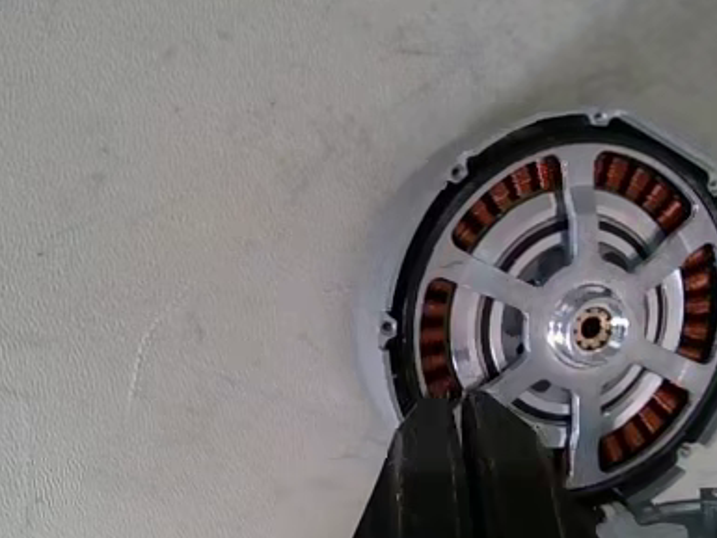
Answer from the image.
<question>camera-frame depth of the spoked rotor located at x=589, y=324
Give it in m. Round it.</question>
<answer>roughly 0.14 m</answer>
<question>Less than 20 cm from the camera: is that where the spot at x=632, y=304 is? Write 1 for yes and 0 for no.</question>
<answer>1</answer>
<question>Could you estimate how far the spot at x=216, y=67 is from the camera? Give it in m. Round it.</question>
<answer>roughly 0.17 m</answer>
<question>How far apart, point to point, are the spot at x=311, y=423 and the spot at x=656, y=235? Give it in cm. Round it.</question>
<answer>roughly 9 cm</answer>
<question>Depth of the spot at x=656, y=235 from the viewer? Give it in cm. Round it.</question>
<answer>roughly 15 cm</answer>
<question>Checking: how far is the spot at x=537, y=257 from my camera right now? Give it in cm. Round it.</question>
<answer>roughly 15 cm</answer>
